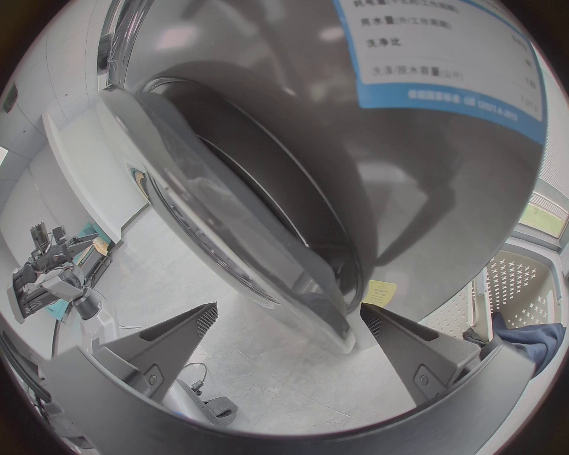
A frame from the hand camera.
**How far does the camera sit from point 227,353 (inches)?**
19

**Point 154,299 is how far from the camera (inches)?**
32

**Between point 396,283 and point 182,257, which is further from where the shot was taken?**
point 182,257

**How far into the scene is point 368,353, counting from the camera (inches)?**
15

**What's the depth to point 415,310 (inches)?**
4

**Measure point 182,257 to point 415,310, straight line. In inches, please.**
52

